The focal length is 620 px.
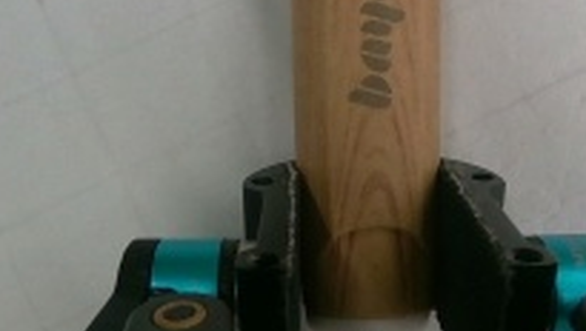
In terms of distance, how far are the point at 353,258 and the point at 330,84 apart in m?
0.023

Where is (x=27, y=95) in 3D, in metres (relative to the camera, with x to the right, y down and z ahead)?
(-0.047, -0.012, 0.112)

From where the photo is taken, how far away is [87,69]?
0.112 metres

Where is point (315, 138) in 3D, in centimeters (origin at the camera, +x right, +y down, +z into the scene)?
(0.3, -0.4, 8.5)

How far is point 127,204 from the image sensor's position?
11.0 cm

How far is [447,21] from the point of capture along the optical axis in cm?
11.2

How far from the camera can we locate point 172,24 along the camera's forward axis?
112 millimetres

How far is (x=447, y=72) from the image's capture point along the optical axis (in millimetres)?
111

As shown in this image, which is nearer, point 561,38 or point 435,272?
point 435,272

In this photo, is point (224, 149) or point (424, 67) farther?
point (224, 149)

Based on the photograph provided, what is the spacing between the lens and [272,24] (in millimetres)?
112

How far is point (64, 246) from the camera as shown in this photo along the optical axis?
11.0 cm

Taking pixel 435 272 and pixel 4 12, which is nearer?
pixel 435 272

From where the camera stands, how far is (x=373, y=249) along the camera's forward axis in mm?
82

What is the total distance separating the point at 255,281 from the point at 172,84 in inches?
2.17

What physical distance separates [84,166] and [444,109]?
6.5 cm

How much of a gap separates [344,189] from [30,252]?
6.1 centimetres

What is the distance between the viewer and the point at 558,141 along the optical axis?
4.32 inches

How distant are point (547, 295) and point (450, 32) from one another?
0.059 metres

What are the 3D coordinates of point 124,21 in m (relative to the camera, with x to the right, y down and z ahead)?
(-0.030, -0.026, 0.113)

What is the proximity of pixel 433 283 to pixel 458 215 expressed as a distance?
0.012m
